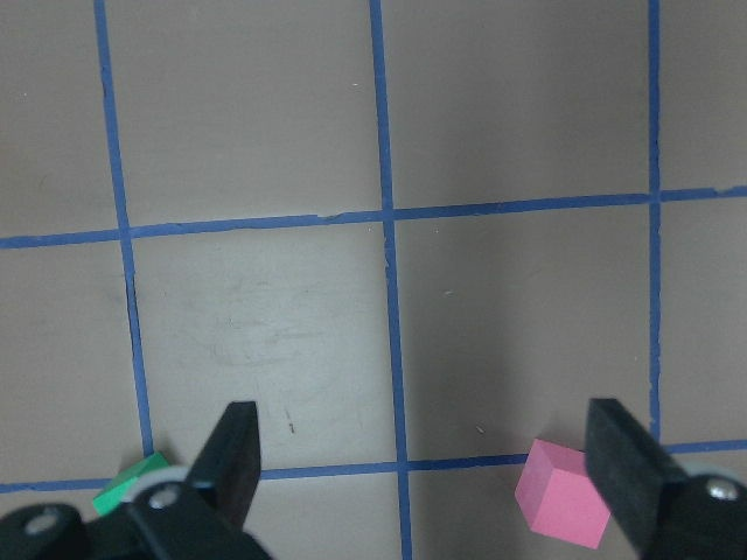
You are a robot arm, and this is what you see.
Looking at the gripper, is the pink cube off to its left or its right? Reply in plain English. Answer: Relative to the end effector, the pink cube falls on the right.
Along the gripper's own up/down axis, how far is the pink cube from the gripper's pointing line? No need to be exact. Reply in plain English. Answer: The up/down offset of the pink cube from the tool axis, in the gripper's own frame, is 207 millimeters down.
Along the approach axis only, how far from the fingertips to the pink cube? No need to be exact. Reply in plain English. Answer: The forward distance from the fingertips along the gripper's pointing direction to the pink cube is 261 millimeters.
